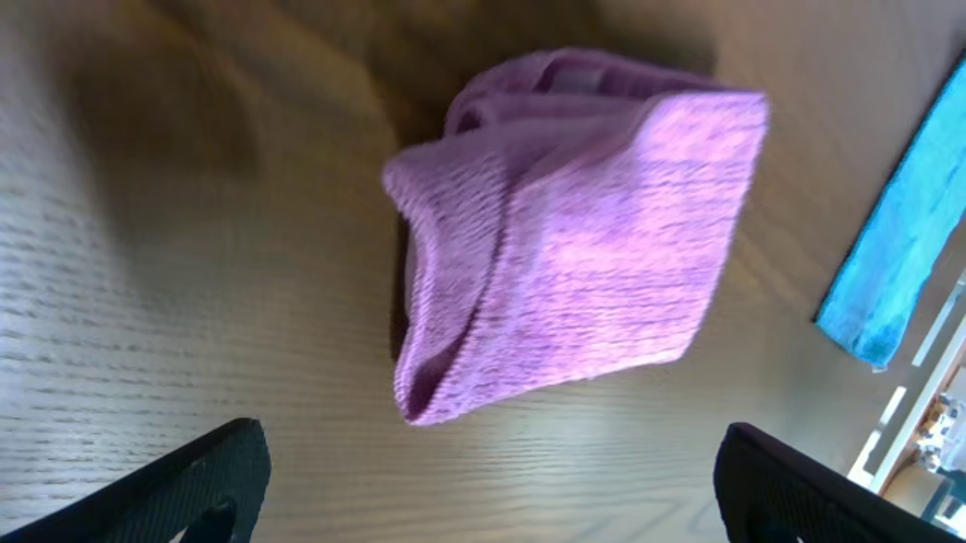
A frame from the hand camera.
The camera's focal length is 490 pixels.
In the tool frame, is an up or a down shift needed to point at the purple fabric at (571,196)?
up

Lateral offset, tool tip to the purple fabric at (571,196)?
2.5 cm to the right

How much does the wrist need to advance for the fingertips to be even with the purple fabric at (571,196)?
around 6.4 cm

